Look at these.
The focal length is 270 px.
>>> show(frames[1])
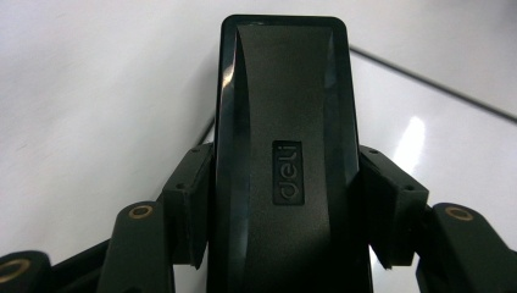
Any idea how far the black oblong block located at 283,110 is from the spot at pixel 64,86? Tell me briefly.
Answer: Estimated: 11.8 cm.
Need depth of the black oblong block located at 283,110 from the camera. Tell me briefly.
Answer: Close to 8.2 cm.
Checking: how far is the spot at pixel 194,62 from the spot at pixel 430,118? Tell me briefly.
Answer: Roughly 11.7 cm.
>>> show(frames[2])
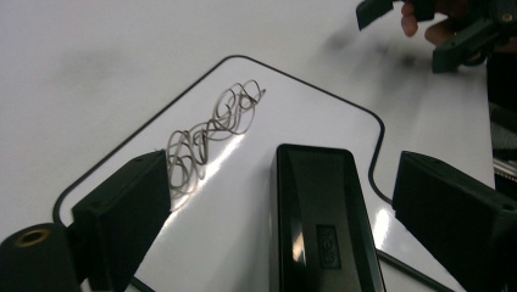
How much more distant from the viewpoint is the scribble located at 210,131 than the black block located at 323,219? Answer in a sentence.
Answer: It's 6.5 cm farther away.
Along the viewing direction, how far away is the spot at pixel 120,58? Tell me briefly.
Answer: Depth: 24.6 cm.
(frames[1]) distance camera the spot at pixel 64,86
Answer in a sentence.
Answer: That's 13.2 cm.
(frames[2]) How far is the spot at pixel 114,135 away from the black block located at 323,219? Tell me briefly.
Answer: About 15.6 cm.
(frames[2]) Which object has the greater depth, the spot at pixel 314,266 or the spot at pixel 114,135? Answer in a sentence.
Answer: That's the spot at pixel 114,135.
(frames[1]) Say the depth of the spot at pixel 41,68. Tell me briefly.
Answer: 13.5 cm or so.
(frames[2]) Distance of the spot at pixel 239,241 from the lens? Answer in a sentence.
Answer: That's 15.3 cm.
